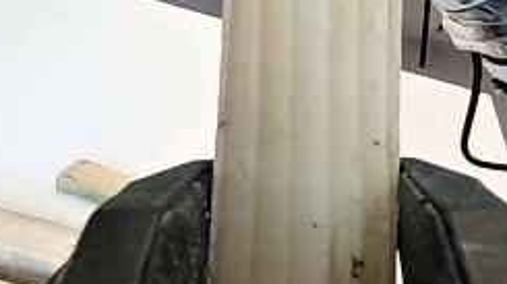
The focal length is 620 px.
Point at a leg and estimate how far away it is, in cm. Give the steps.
Location: (309, 52)
Edges: (223, 57), (398, 68)
Size in the image = sqrt((398 - 223)^2 + (68 - 57)^2) = 175 px
Real size ≈ 2.7 cm
Depth = focal length * real size / size in the image = 620 * 2.7 / 175 = 9.6 cm
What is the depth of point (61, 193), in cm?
37.2
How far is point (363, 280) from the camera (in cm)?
9.1
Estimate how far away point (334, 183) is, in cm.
9.3
